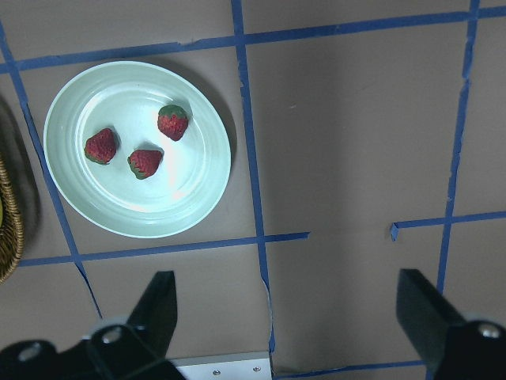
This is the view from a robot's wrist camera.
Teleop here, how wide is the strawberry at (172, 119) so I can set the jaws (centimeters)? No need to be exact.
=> 3
